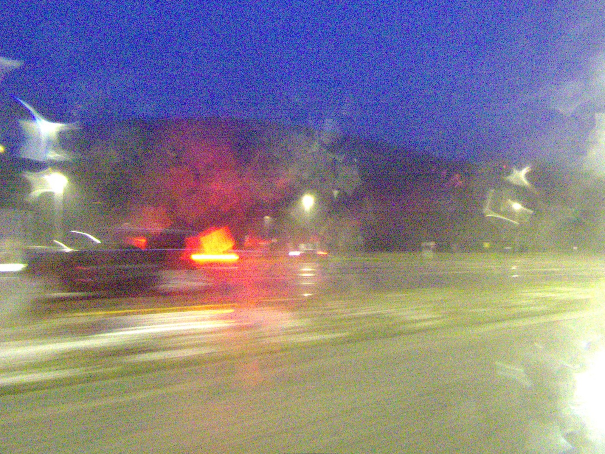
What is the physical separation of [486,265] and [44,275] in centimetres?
1670

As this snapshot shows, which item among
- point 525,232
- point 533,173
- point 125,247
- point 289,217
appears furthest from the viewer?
point 289,217

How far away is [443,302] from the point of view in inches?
280

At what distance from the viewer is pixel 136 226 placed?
26.8 feet

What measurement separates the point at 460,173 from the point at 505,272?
75.1ft

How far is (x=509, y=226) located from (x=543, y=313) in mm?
27221

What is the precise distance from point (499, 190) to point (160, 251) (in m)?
31.0

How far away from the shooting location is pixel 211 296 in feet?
27.5

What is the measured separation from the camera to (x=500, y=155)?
32.3 metres

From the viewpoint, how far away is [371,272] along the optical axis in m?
13.1

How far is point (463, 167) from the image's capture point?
3468 cm

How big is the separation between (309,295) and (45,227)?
5180mm

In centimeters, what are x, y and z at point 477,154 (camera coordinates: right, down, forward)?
(1645, -657, 3462)

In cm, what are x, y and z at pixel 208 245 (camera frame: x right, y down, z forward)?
(-218, 42, 869)

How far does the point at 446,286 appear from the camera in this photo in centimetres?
897

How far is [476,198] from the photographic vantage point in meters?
33.3

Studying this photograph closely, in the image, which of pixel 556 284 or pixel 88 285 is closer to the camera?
pixel 88 285

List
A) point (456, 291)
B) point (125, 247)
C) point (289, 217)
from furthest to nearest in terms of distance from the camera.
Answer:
point (289, 217)
point (456, 291)
point (125, 247)

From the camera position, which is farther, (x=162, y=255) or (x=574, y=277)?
(x=574, y=277)

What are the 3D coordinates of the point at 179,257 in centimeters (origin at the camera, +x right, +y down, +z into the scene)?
(-269, 65, 824)

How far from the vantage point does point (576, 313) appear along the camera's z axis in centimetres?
696

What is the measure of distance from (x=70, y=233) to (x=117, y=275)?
1160 mm

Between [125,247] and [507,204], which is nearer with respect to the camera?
[125,247]
